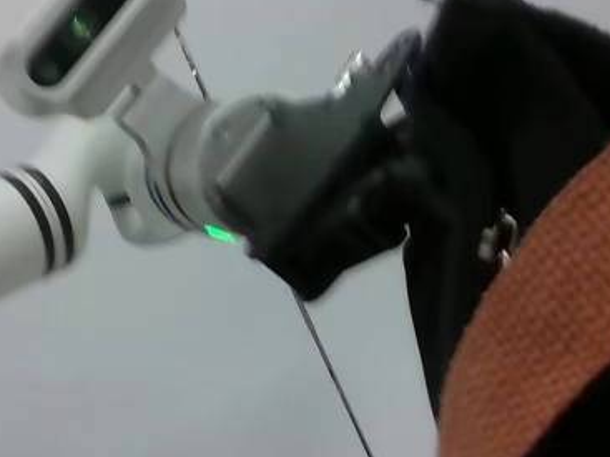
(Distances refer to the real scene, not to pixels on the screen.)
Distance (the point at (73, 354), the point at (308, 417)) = 19.2 cm
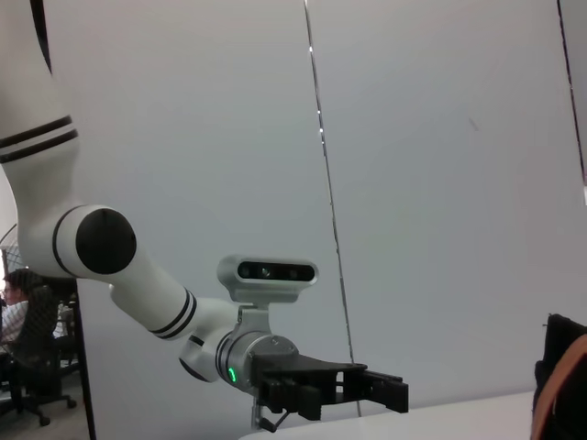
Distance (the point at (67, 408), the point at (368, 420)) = 298.1 cm
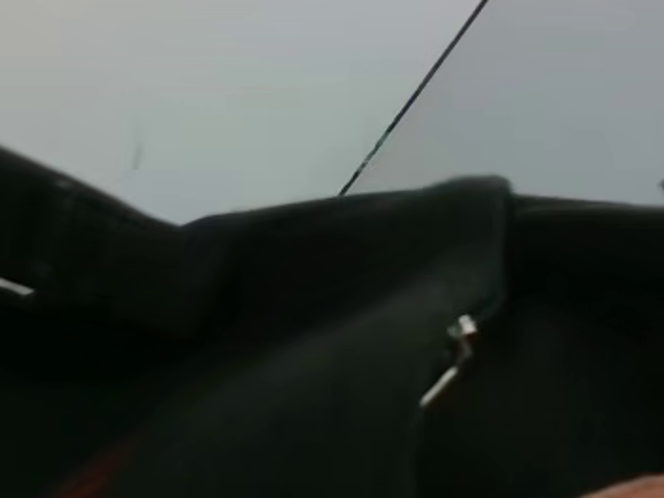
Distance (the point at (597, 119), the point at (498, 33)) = 13.3 cm
